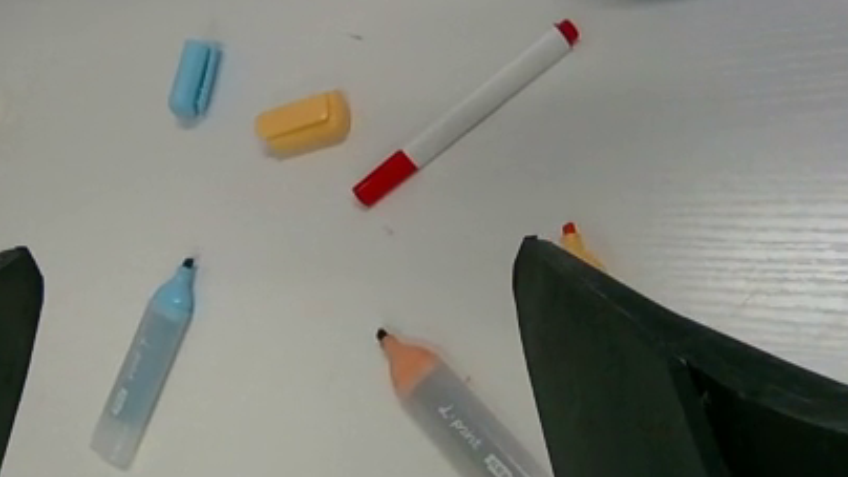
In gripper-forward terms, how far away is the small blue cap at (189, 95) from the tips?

23.0 centimeters.

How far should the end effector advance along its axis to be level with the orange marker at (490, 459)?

3.2 centimeters.

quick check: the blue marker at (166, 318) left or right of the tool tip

Left.

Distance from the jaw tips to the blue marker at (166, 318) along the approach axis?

11.8 centimeters.

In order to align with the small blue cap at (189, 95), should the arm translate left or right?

Left.

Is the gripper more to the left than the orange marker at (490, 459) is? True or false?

True.

